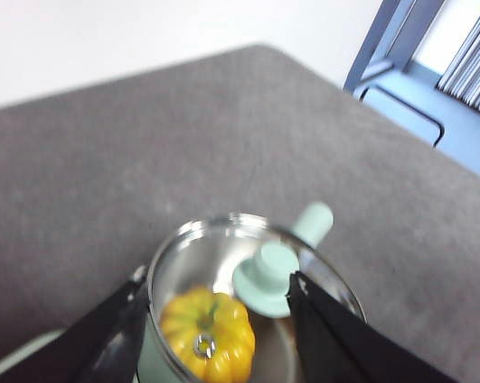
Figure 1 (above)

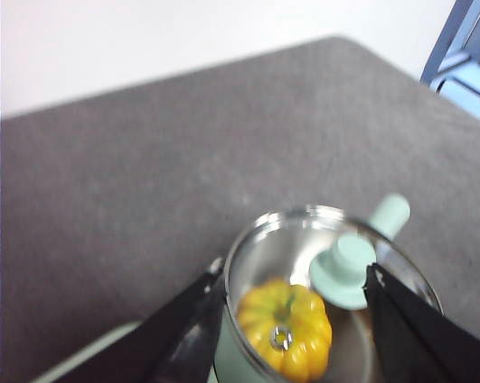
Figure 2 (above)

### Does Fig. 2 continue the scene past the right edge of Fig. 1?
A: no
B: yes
A

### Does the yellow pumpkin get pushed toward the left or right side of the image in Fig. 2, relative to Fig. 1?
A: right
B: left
A

